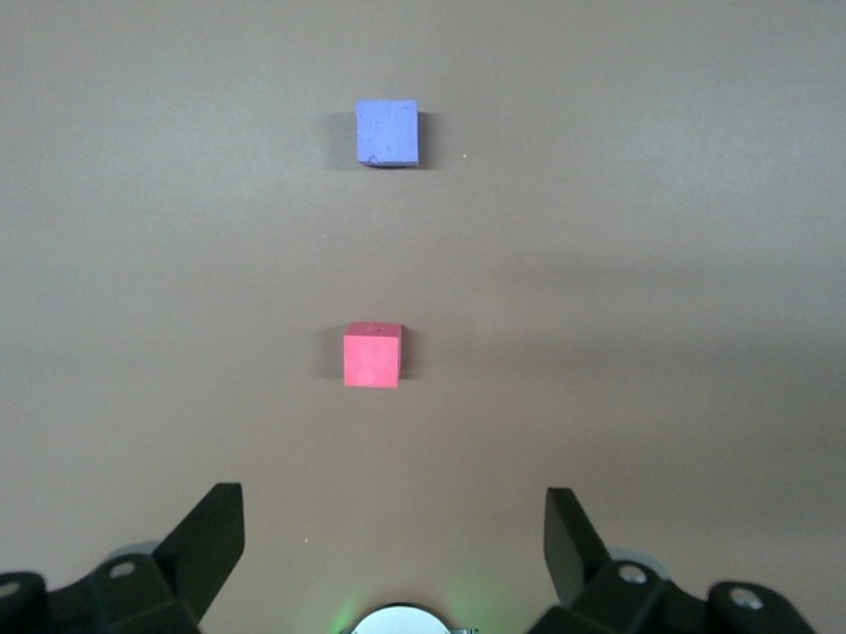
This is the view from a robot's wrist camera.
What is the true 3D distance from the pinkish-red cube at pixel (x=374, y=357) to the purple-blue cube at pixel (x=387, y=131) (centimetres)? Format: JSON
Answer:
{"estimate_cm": 23.6}
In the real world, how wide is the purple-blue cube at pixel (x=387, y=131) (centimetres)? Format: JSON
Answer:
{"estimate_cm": 6.3}
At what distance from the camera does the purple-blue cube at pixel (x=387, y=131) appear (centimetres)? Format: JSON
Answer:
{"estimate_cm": 51.1}
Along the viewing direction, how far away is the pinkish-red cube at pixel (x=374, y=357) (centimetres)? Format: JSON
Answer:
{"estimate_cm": 56.3}
